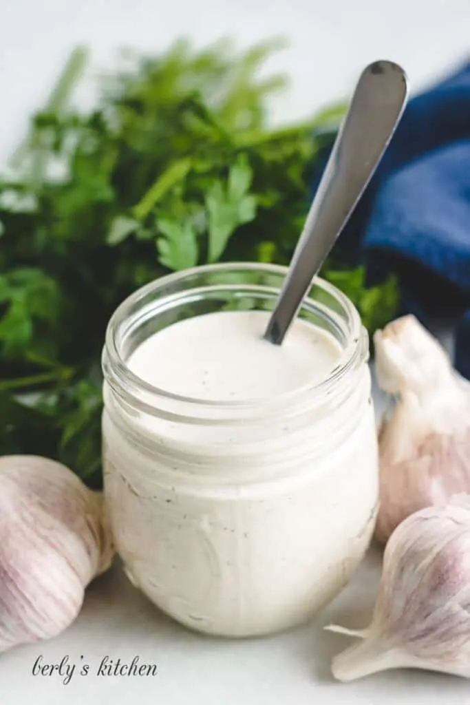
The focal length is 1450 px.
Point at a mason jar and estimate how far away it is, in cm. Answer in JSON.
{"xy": [243, 487], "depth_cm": 42.2}
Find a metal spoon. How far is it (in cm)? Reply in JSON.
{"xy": [343, 182], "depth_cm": 44.0}
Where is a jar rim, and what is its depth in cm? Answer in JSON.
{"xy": [158, 394], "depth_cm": 42.2}
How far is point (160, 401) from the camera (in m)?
0.428
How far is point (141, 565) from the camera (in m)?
0.449
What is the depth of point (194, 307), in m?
0.494
